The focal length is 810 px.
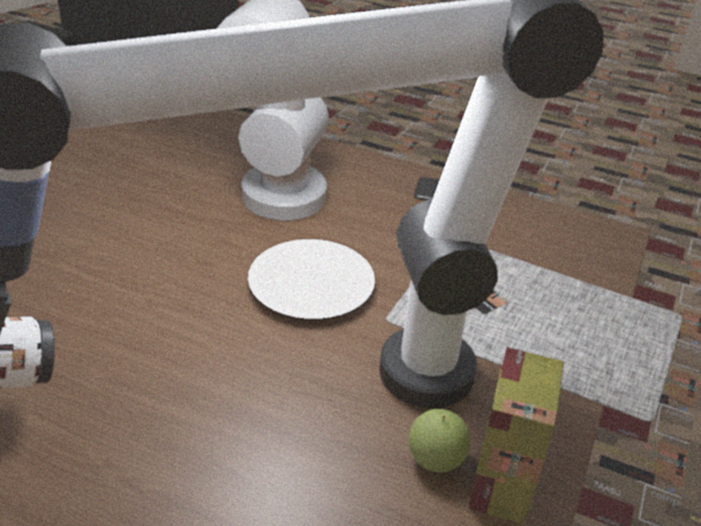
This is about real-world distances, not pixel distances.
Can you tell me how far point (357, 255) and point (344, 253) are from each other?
0.92 inches

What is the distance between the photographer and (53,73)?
0.720 metres

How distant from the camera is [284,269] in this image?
1240 millimetres

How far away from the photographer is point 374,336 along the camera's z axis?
113.8 centimetres

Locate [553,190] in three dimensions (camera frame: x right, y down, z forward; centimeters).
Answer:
(70.7, -25.0, 278.3)

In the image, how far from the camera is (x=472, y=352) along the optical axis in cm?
107.2

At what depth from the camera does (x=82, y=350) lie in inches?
42.74

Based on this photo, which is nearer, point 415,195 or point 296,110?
point 296,110

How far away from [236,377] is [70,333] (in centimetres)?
24.1

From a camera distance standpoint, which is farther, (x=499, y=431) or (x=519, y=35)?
(x=499, y=431)

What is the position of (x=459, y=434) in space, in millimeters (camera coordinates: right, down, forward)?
(125, 196, 924)

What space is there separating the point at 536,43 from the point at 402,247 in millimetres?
305

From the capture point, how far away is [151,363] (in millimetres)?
1072

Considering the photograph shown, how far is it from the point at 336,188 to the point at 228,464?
0.624 meters

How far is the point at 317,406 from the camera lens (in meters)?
1.028

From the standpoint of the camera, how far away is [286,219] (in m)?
1.346

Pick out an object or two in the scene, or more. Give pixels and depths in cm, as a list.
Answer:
- plate (311,278): 122.7 cm
- box (517,435): 82.7 cm
